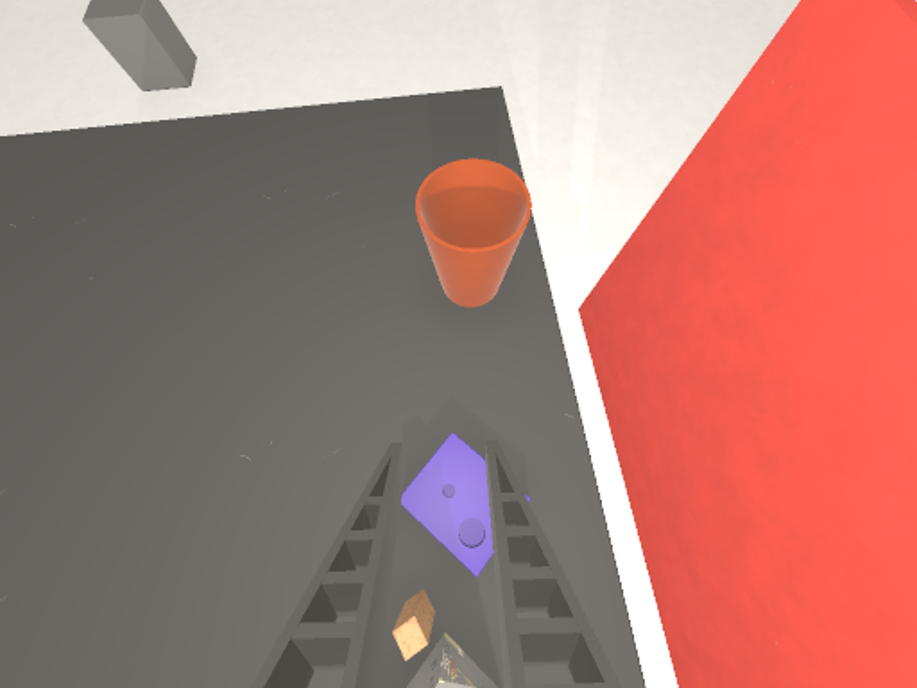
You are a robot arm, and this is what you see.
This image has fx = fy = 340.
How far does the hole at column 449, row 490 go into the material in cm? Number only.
1.0
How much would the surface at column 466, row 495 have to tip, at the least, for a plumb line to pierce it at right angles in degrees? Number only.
0
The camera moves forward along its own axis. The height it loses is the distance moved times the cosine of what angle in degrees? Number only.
20
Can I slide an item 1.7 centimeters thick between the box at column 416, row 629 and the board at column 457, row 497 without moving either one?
Yes.
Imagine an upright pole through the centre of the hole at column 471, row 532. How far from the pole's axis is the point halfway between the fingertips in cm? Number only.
5.4
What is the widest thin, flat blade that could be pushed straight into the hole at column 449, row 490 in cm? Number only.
1.0
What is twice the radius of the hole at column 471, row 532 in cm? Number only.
2.1
